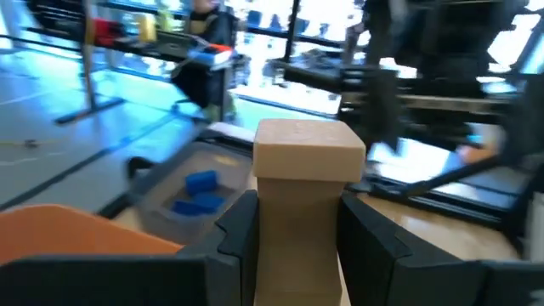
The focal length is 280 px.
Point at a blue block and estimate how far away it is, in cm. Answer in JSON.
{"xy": [201, 182], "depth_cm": 52.3}
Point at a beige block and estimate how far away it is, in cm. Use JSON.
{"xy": [310, 150], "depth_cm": 8.7}
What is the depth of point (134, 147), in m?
2.305
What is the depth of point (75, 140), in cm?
227.5
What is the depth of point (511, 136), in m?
0.235
